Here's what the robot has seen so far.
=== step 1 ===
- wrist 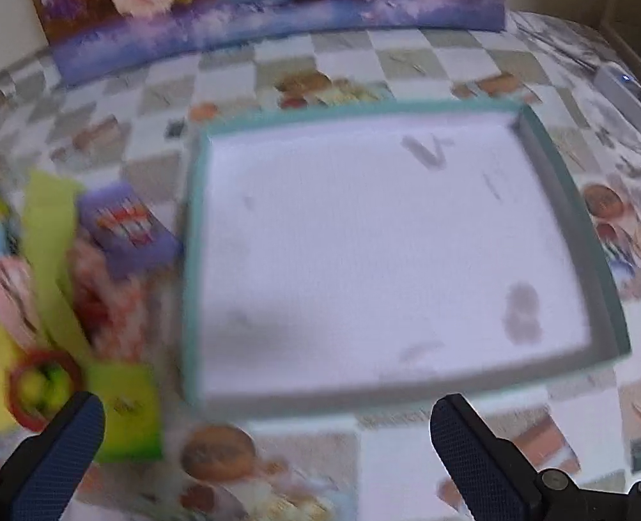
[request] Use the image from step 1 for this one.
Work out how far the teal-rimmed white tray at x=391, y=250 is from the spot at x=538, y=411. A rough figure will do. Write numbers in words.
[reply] six inches
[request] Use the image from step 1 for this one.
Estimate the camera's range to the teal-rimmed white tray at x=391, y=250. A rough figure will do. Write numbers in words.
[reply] eleven inches
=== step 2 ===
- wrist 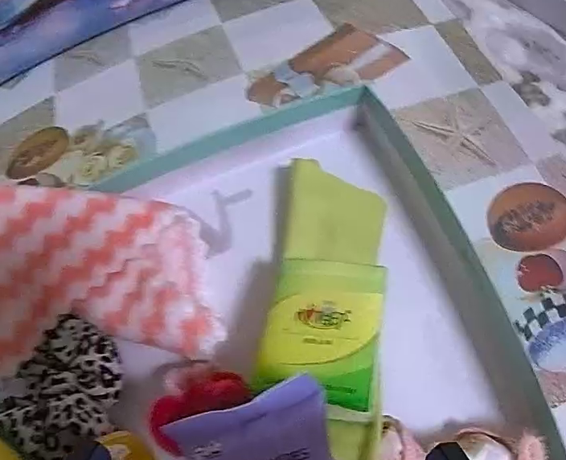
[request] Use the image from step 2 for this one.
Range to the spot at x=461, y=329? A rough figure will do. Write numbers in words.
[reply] eight inches
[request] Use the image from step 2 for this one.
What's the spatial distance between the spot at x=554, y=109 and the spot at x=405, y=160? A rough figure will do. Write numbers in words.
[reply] five inches
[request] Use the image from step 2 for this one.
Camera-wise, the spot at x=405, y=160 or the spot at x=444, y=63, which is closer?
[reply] the spot at x=405, y=160
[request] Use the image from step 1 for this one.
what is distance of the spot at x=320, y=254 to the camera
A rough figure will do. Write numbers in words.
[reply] eleven inches
